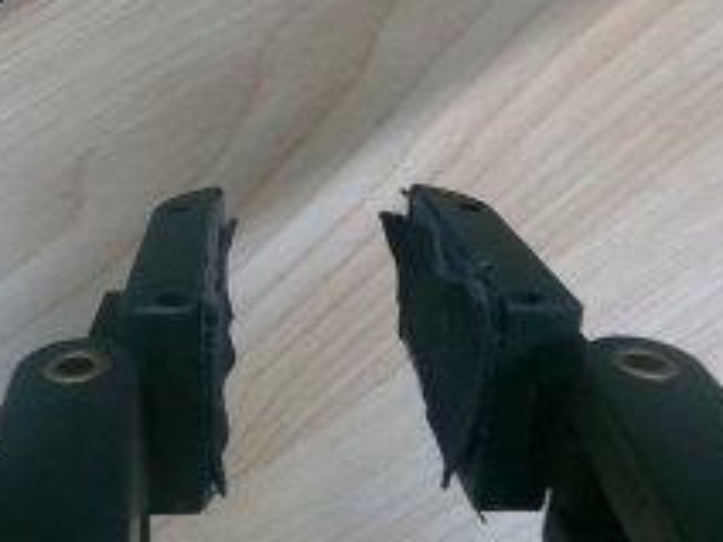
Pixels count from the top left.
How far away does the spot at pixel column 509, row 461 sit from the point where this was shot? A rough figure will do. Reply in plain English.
I'd say 9 centimetres.

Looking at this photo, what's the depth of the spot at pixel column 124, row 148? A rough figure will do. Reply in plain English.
About 17 centimetres.

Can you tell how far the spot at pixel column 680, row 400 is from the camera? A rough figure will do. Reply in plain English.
8 centimetres from the camera.

